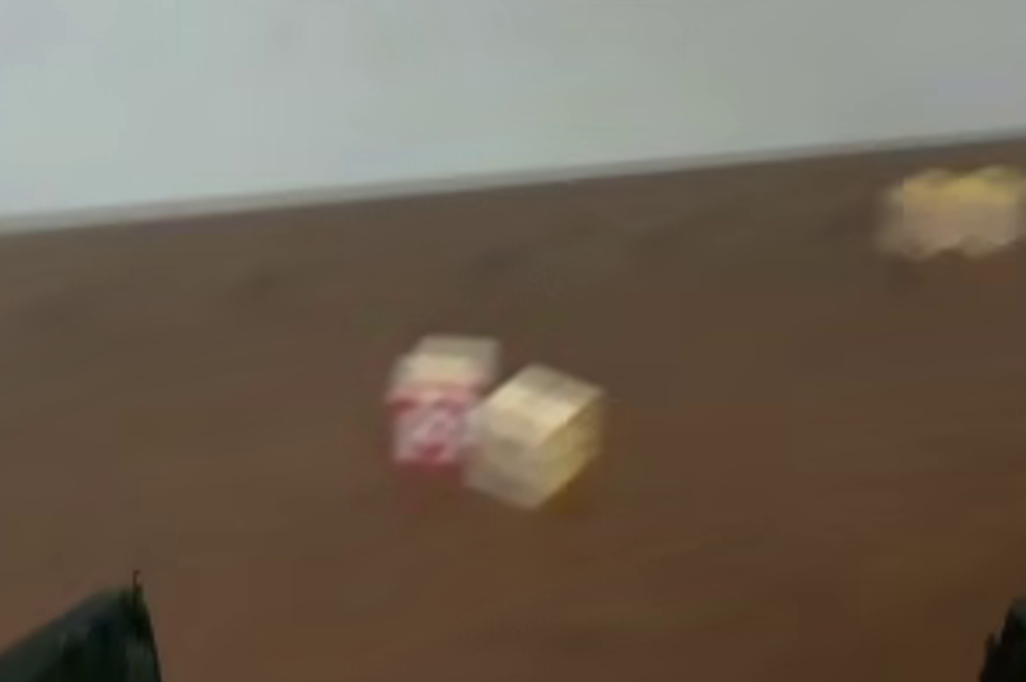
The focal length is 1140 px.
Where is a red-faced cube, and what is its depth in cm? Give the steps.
Pixel: (446, 372)
Opposite edges: (390, 388), (475, 409)
Size in the image = sqrt((475 - 390)^2 + (409 - 388)^2) = 88 px
True size ≈ 3.2 cm
Depth = focal length * true size / size in the image = 1140 * 3.2 / 88 = 41.5 cm
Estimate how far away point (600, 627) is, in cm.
35.1
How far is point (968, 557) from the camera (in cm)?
38.9
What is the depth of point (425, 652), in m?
0.338
